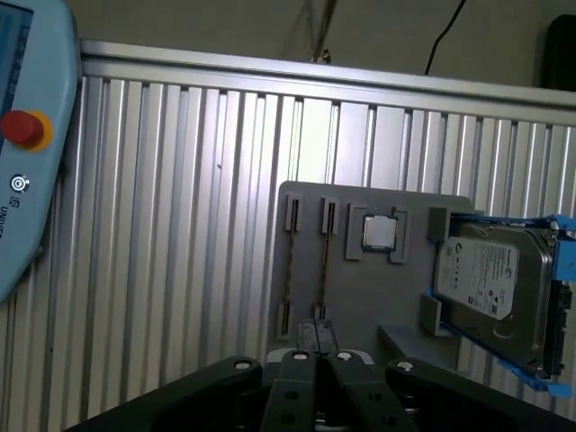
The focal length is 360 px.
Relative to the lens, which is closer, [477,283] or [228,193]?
[477,283]

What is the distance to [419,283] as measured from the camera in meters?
0.376

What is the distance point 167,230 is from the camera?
36.8 centimetres

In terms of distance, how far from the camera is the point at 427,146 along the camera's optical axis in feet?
1.242

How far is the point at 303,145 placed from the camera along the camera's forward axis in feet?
1.222

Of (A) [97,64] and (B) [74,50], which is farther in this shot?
(A) [97,64]

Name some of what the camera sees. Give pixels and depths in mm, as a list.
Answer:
- processor chip [378,232]: 361 mm
- grey holder [360,298]: 374 mm
- counter [181,226]: 369 mm
- hard drive [495,288]: 279 mm
- ram [323,271]: 368 mm

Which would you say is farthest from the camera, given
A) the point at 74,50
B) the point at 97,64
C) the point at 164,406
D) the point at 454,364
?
the point at 454,364

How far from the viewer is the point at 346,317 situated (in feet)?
1.227

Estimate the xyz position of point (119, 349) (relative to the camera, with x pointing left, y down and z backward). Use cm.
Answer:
(17.7, 13.6, -36.9)

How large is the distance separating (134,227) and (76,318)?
113 millimetres

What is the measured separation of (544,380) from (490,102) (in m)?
0.282

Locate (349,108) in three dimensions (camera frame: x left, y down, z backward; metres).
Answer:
(-0.064, -0.117, -0.374)

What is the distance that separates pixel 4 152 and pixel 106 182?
0.286 ft

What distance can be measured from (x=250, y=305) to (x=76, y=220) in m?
0.200

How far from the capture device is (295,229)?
36.2cm

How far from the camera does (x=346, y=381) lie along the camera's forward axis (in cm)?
9.6

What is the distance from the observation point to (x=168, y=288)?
37.1cm
